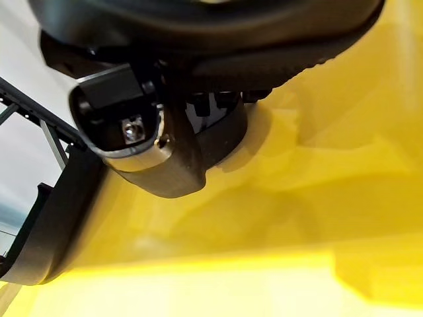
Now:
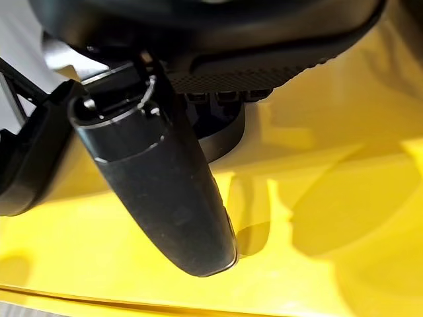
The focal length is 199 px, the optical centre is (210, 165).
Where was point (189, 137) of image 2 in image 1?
on the gripper
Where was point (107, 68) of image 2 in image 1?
moved
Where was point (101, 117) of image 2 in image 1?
on the gripper
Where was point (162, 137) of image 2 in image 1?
moved
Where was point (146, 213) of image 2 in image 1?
on the gripper
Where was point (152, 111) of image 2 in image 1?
moved
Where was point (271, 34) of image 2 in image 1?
on the gripper
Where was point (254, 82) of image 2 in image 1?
on the gripper
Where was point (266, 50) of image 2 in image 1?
on the gripper
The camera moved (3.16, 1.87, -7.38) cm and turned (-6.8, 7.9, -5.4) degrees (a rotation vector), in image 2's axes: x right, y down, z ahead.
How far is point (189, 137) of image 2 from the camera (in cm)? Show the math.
Same point in image 1: it moves with the camera, so can't triangulate
Depth ≈ 6.2 cm
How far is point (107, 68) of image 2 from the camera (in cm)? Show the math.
Same point in image 1: it moved, so can't triangulate
Depth ≈ 5.1 cm
